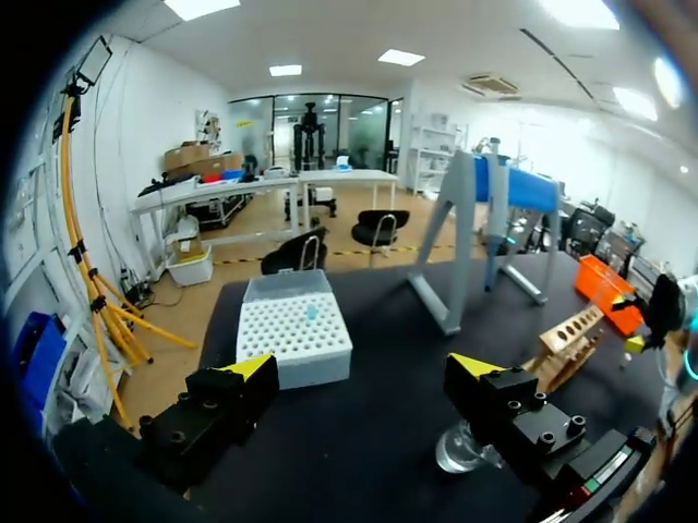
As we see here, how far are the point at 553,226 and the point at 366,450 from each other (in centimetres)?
52.4

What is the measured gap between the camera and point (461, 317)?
0.38 m

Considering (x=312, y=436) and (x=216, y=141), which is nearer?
(x=312, y=436)

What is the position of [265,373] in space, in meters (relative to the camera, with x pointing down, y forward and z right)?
(0.049, 0.099, -0.046)

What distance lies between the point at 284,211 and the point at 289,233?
4.448ft

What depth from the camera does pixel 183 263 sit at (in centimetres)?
146.3

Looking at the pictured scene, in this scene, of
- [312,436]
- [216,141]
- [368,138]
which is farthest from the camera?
[368,138]

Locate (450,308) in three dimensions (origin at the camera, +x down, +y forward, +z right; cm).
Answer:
(5.5, 33.3, 13.8)

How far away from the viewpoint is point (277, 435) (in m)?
0.20

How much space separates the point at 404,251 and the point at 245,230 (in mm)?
1909

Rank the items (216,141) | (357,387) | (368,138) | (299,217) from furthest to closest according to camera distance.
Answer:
1. (368,138)
2. (216,141)
3. (299,217)
4. (357,387)

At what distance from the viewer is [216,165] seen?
7.225 ft

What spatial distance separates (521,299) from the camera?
43.3cm

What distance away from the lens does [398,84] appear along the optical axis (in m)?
3.87

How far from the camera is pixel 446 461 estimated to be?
155mm

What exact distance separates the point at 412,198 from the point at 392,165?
1945 millimetres

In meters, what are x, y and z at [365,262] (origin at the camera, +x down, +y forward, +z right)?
(-0.099, 2.084, 0.047)

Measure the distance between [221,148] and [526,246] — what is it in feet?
19.10

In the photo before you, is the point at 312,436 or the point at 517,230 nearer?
the point at 312,436

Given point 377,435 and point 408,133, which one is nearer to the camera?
point 377,435

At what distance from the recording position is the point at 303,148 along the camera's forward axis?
2.68 metres

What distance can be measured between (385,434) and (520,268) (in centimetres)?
58.4

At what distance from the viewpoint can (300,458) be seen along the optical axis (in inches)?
7.09
